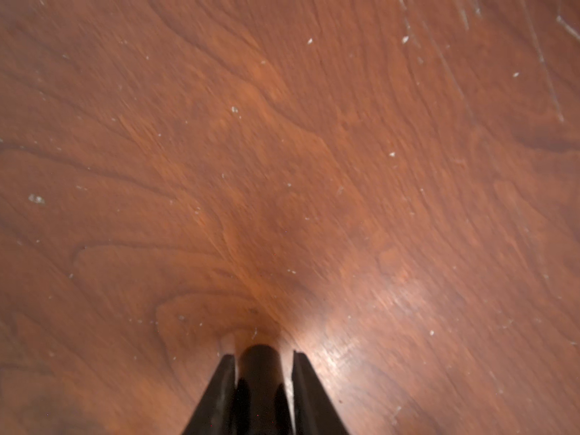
Tell me the distance between the camera and the point at (481, 311). In inches, please.
Answer:
Around 5.1 inches.
distance camera the point at (509, 368)
In inches, please.
Answer:
Around 5.3 inches.
what is distance between the point at (509, 368) and the point at (260, 24)
In inches, please.
Answer:
Around 7.8 inches.
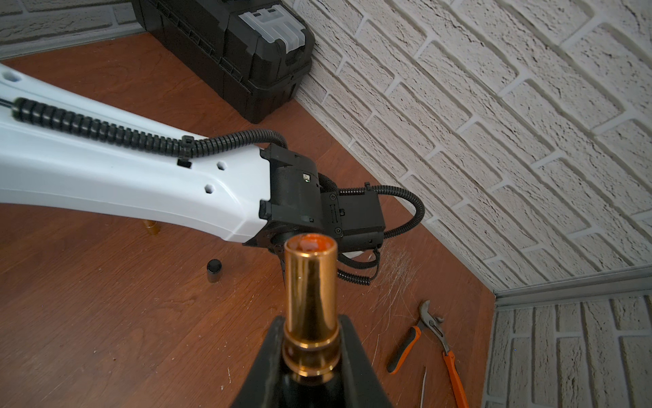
Tell me the distance between the camera and the point at (242, 324). In inches, please.
Answer:
Around 14.9 inches.
distance camera the point at (220, 53)
In inches, please.
Answer:
Around 18.5 inches.
what is distance between the point at (502, 149) and the point at (176, 296)
In inches, please.
Answer:
Around 25.9 inches.
